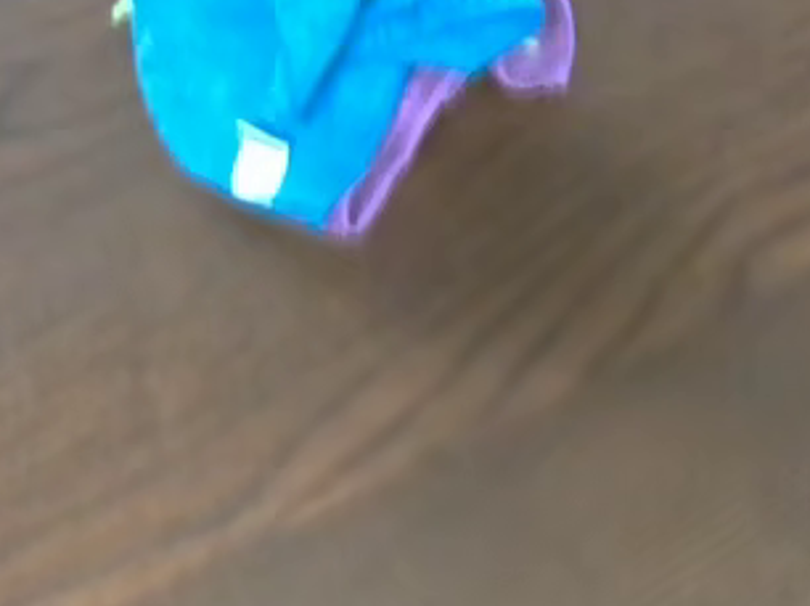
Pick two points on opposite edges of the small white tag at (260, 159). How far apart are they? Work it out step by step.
True size ≈ 2.8 cm
Edges: (256, 202), (263, 133)
Size in the image = √((263 − 256)² + (202 − 133)²) = 69 px
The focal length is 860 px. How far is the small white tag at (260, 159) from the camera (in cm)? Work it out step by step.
Depth = focal length × true size ÷ size in the image = 860 × 2.8 ÷ 69 = 34.9 cm
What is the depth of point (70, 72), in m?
0.44
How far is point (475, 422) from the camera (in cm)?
36.4
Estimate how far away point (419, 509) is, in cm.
35.4
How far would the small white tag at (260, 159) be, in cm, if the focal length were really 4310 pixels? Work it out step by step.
Depth = focal length × true size ÷ size in the image = 4310 × 2.8 ÷ 69 = 174.9 cm
